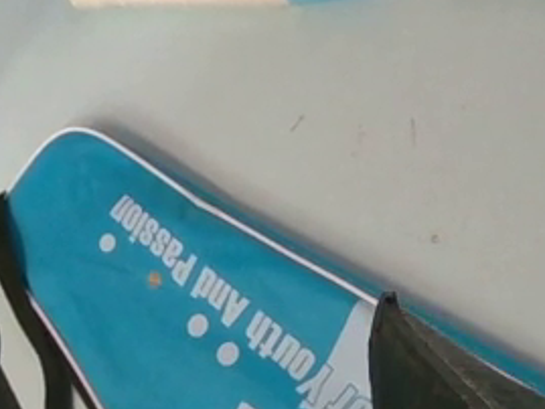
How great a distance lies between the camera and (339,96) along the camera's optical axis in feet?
1.568

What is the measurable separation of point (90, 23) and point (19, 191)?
0.129 meters

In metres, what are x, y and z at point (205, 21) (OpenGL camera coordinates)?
(-0.042, 0.112, -0.538)

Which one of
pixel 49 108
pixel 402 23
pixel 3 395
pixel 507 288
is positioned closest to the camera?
pixel 507 288

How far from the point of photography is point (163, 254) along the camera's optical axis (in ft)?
1.555

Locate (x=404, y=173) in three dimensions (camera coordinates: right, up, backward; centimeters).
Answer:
(6.4, 1.6, -44.6)

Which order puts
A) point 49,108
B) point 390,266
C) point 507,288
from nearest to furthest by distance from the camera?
point 507,288
point 390,266
point 49,108

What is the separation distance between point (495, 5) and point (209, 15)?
0.571 feet

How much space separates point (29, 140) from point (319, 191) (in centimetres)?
22.4

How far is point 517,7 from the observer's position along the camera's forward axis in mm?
446

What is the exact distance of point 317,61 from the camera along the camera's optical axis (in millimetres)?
491

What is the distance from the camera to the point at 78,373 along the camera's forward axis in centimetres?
48.1

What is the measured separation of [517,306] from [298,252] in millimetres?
109

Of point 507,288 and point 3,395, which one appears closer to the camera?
point 507,288

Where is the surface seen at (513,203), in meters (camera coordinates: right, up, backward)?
(0.110, 0.000, -0.417)

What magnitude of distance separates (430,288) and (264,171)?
4.62 inches

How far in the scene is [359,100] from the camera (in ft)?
1.545

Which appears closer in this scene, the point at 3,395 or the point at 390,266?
the point at 390,266

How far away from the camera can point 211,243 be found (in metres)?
0.463

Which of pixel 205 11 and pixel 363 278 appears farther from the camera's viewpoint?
pixel 205 11

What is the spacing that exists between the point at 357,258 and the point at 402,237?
2.4 cm

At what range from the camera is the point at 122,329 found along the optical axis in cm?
47.5

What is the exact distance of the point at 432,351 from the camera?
0.398ft
